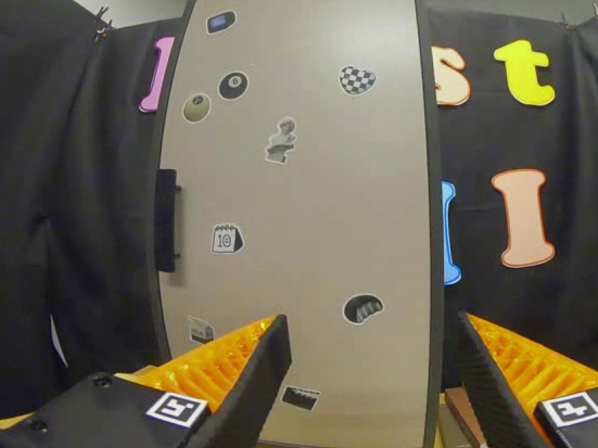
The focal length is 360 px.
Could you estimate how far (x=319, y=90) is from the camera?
0.409 m

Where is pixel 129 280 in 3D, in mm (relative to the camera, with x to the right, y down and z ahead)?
(-530, 211, 978)

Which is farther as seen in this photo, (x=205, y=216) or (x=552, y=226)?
(x=552, y=226)

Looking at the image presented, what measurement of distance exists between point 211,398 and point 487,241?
3.087 ft

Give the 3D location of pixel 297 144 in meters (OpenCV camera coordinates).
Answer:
(-0.003, -0.109, 0.416)

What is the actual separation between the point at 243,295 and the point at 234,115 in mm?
264

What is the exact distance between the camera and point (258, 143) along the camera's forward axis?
428mm

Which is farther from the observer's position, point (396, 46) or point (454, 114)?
point (454, 114)

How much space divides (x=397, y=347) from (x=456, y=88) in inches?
33.94

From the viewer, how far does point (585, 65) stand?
0.667 metres

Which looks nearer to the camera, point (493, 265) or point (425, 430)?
point (425, 430)

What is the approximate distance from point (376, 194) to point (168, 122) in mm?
315

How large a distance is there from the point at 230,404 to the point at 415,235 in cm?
32.9

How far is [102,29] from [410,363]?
1665 millimetres

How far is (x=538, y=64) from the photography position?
800mm

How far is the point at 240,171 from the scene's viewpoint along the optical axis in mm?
434

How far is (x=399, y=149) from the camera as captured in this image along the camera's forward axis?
15.15 inches

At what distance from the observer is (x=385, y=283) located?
39.3 centimetres

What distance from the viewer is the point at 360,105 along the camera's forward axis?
39.6 centimetres

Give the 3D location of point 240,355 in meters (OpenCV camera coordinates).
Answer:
(-0.026, 0.062, 0.135)

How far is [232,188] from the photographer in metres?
0.436
